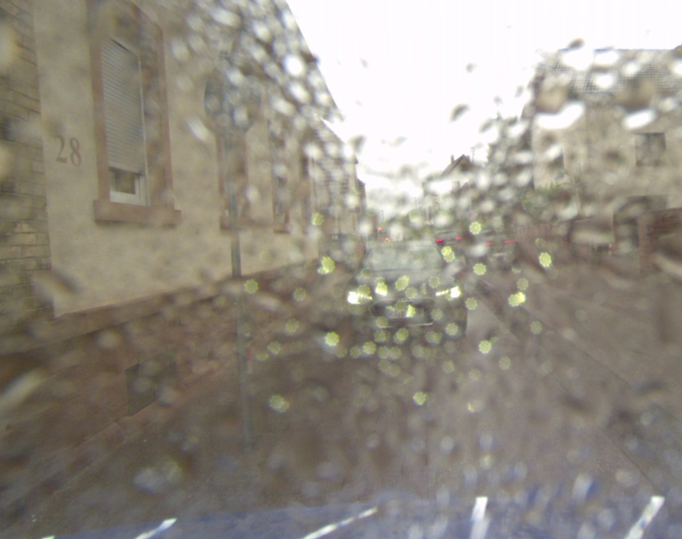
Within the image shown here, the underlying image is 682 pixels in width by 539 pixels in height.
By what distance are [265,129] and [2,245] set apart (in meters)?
6.68

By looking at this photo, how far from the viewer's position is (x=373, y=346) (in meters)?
8.20

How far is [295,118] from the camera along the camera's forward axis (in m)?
13.0

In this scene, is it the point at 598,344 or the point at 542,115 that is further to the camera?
the point at 542,115

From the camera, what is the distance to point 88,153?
4.75 meters

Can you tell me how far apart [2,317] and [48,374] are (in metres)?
0.57

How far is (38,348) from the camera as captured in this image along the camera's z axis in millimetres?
4078

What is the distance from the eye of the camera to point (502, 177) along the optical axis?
1060 inches

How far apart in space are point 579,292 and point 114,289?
969 centimetres

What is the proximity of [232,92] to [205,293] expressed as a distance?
137 inches

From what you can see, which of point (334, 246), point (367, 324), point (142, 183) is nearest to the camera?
point (142, 183)

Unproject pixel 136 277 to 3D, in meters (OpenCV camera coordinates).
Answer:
(-1.71, 0.05, 5.42)

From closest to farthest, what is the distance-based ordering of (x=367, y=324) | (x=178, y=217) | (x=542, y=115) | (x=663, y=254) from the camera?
(x=178, y=217), (x=367, y=324), (x=663, y=254), (x=542, y=115)

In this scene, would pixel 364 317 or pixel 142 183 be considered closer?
pixel 142 183

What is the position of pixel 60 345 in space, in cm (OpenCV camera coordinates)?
(-178, 50, 424)

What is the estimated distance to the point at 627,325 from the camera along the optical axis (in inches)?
292

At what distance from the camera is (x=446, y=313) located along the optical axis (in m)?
7.09

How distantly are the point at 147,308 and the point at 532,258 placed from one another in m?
19.3

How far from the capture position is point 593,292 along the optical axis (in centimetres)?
1097

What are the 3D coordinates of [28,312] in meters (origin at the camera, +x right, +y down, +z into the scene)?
(-1.86, 0.25, 4.00)

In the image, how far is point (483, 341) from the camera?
25.4 feet

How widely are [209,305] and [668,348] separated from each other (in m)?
5.64

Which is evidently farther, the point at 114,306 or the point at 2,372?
the point at 114,306
